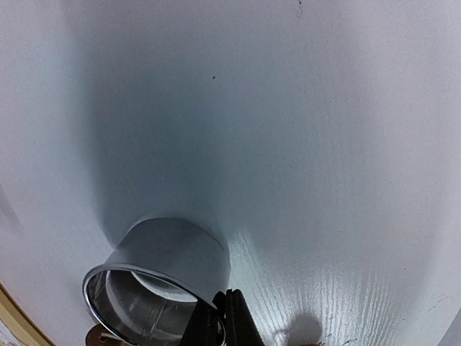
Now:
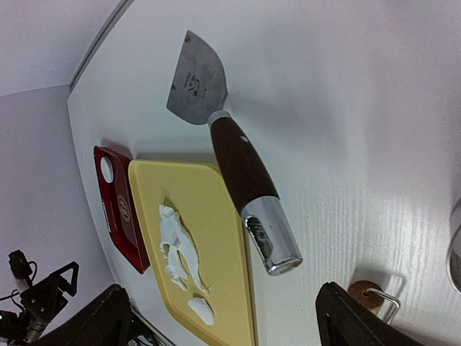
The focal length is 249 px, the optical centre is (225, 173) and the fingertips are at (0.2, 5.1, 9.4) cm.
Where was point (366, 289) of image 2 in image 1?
[101, 334]
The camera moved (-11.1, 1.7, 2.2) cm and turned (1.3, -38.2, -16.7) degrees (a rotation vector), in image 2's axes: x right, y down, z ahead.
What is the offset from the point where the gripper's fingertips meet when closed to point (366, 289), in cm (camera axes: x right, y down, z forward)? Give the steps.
In image 1: (101, 334)
Lens distortion: too large to triangulate
Depth by eye: about 14.5 cm
Right of the camera: about 10.1 cm
Down from the camera: about 8.3 cm
Offset = (right, down, depth) - fingertips = (10.1, 8.3, 14.5) - (0.2, 5.1, 9.4) = (9.9, 3.2, 5.1) cm
Would closing now pinch that exact spot? no
